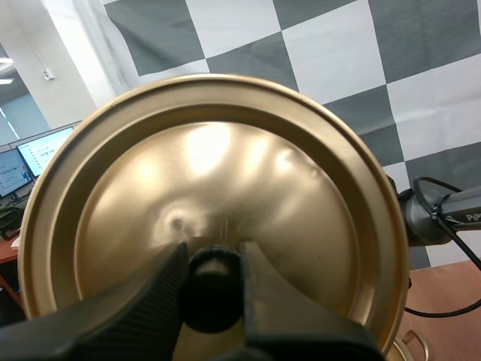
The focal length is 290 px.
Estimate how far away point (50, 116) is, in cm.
312.1
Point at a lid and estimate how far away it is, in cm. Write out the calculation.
Location: (206, 159)
Edges: (35, 186), (402, 222)
Apparent size = √((402 - 35)² + (222 - 186)²) = 369 px
Actual size ≈ 16.9 cm
Depth = focal length × actual size / apparent size = 290 × 16.9 / 369 = 13.3 cm
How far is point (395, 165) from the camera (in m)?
0.589
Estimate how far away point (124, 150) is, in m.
0.143
